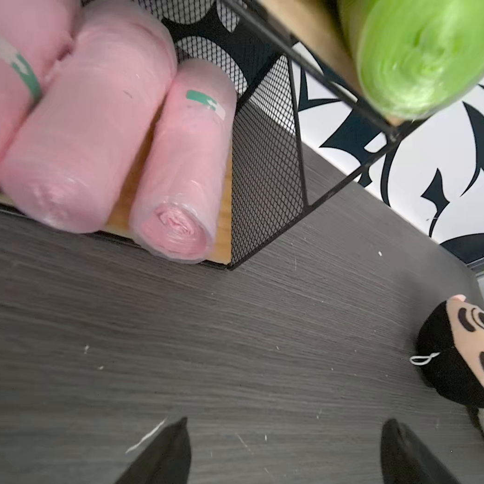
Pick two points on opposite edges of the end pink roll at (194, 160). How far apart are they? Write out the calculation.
Actual span ≈ 4.7 cm
Edges: (149, 153), (226, 166)
Apparent span = √((226 - 149)² + (166 - 153)²) = 78 px
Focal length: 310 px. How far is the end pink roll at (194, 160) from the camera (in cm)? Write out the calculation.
Depth = focal length × actual span / apparent span = 310 × 4.7 / 78 = 18.7 cm
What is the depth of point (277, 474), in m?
0.214
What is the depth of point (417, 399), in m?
0.368
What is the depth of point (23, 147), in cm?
13.5
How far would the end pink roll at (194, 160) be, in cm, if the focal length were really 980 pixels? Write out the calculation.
Depth = focal length × actual span / apparent span = 980 × 4.7 / 78 = 59.1 cm
